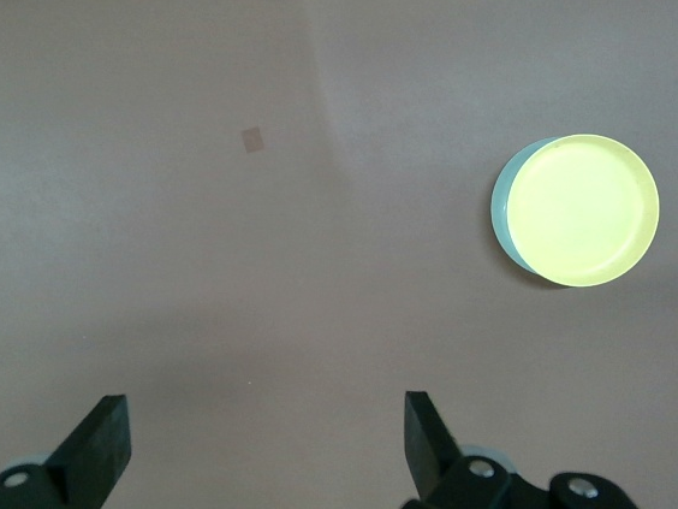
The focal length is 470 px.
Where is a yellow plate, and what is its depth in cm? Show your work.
Pixel: (581, 205)
Edges: (583, 135), (583, 285)
Span in the image = 285 - 135 = 150 px
True span ≈ 18.4 cm
Distance from the camera = focal length × true span / span in the image = 470 × 18.4 / 150 = 57.7 cm
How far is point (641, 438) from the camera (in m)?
0.601
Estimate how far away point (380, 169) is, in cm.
59.7
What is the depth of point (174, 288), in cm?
60.9
